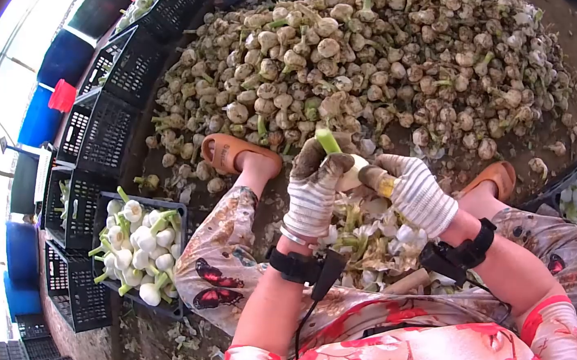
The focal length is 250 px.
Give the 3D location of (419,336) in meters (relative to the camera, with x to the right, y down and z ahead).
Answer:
(0.126, 0.155, 0.188)

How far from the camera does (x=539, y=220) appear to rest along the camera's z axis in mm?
300

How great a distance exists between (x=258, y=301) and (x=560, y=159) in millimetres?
968

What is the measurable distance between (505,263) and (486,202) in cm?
34.0

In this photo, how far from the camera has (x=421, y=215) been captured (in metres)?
0.235

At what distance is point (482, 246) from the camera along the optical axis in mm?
206

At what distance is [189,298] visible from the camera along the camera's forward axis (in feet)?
1.217

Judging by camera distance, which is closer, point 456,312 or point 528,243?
point 456,312

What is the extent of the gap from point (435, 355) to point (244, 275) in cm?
32.0

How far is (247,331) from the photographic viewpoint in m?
0.280

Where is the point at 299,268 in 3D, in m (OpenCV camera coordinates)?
(0.012, 0.109, 0.295)

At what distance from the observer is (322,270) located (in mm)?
311

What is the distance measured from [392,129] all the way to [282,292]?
58.3 centimetres

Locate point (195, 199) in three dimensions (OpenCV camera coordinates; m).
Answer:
(-0.336, 0.061, 0.853)

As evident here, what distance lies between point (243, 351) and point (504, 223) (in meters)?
0.556

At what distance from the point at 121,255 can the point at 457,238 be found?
29.74 inches

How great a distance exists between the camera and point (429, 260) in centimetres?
26.9

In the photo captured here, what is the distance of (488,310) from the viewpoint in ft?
0.817

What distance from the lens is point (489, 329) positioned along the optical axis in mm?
151
